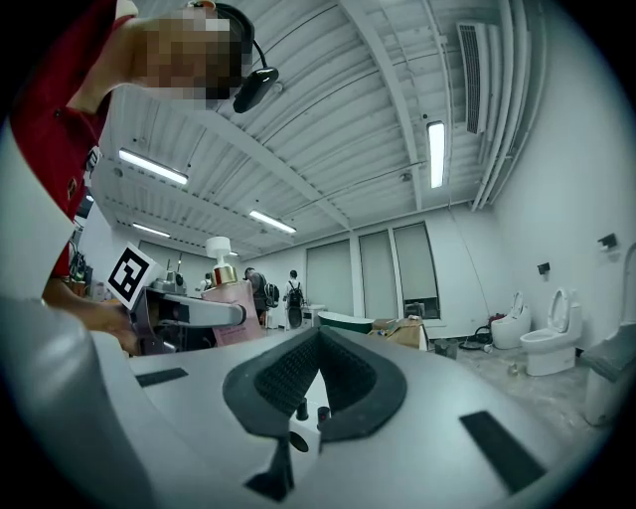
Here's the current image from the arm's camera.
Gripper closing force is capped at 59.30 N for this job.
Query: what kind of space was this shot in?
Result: A large white-walled indoor room, like a workshop or lab, with exposed pipes and strip lights on the ceiling.
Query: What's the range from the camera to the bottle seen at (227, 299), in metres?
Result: ~0.17 m.
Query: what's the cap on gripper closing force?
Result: 59.30 N
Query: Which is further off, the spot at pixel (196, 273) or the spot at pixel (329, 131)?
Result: The spot at pixel (196, 273).
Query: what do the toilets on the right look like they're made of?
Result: Glossy white ceramic
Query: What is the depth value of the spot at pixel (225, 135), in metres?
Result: ~1.39 m.
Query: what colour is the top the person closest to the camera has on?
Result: It's red.
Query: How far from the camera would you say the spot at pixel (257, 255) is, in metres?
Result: ~5.73 m.
